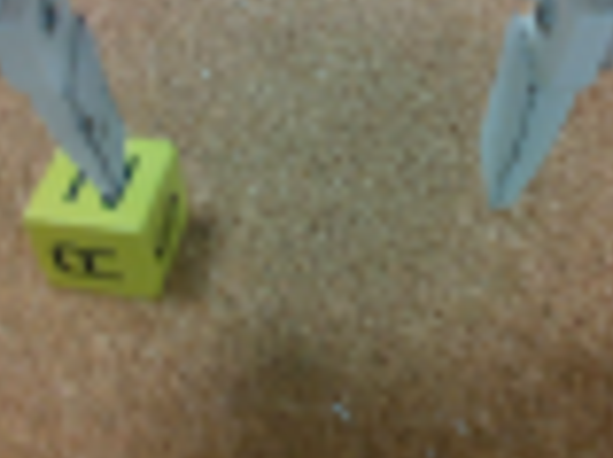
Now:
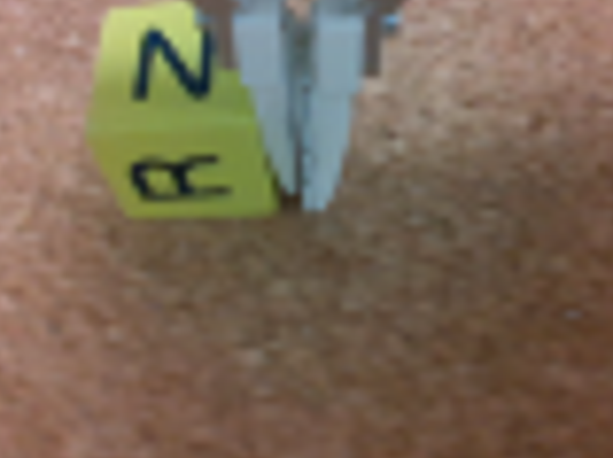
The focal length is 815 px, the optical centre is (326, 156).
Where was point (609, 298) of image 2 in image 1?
[337, 358]
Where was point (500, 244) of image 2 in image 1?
[269, 318]
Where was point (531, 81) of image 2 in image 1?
[314, 201]
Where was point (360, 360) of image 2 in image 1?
[155, 398]
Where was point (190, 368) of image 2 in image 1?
[28, 402]
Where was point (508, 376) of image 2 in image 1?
[257, 410]
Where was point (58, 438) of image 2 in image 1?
out of view
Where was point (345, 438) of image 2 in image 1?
[134, 452]
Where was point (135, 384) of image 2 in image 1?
out of view
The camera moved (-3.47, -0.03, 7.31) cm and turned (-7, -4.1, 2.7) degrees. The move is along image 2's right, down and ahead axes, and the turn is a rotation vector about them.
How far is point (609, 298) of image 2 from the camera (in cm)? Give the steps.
Match in image 1: (337, 358)
Lens distortion: small
Without the rotation = (337, 358) rotated by (7, 4.1, -2.7) degrees = (402, 253)
Shift in x = 402 − 609 = -207 px
Pixels from centre = 402 − 326 = 76 px
Depth = (focal length × move right − pixels from centre × move ahead) / shift = (815 × (-3.47) − 76 × 7.31) / (-207) = (-2828.05 − 555.56) / (-207) = -3383.61 / (-207) = 16.3 cm
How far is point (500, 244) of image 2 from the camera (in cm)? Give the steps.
Match in image 1: (269, 318)
Lens distortion: small
Without the rotation = (269, 318) rotated by (7, 4.1, -2.7) degrees = (333, 217)
Shift in x = 333 − 500 = -167 px
Pixels from centre = 333 − 326 = 7 px
Depth = (focal length × move right − pixels from centre × move ahead) / shift = (815 × (-3.47) − 7 × 7.31) / (-167) = (-2828.05 − 51.17) / (-167) = -2879.22 / (-167) = 17.2 cm
